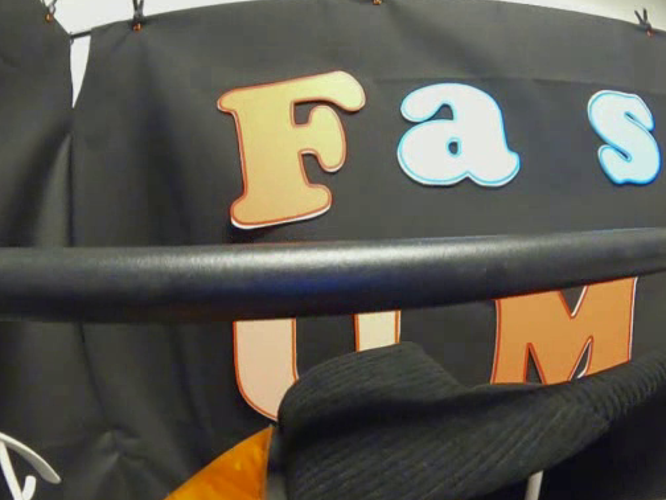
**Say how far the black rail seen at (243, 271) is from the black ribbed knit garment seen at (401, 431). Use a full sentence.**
The black ribbed knit garment seen at (401, 431) lies at a distance from the black rail seen at (243, 271) of about 7.7 cm.

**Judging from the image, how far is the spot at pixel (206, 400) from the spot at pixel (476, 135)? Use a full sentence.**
The distance separating the spot at pixel (206, 400) and the spot at pixel (476, 135) is roughly 73.5 cm.

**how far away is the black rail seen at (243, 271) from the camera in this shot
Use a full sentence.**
Along the camera's viewing axis, the black rail seen at (243, 271) is 9.1 cm out.

